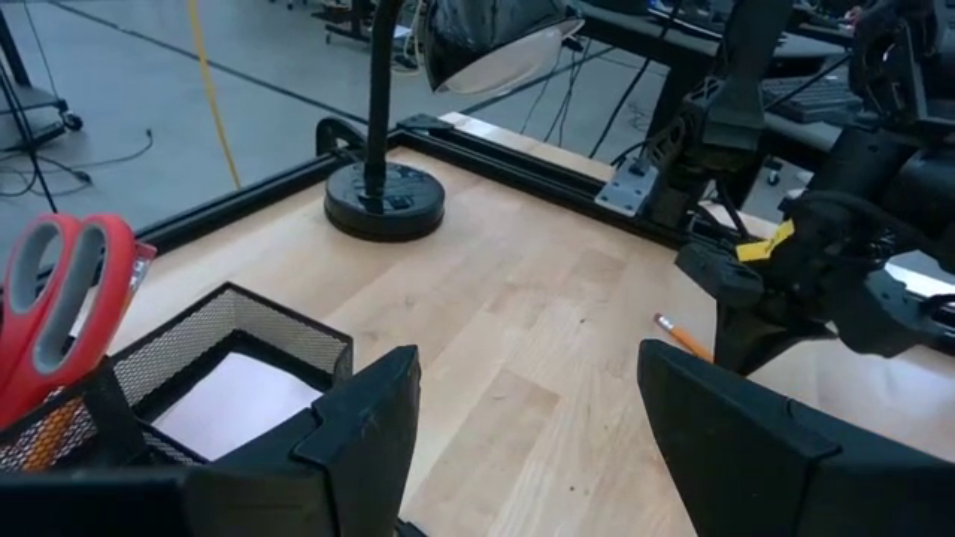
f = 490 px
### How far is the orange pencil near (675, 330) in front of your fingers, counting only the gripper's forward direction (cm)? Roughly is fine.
30 centimeters.

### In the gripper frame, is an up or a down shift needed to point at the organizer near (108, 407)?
Down.

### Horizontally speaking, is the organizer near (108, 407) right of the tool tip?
Nope.

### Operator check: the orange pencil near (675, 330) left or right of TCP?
Right.

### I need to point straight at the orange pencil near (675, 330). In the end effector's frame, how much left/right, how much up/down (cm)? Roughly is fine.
Right: 17 centimeters, then down: 14 centimeters.

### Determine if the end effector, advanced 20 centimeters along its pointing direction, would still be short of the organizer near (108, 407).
Nope.

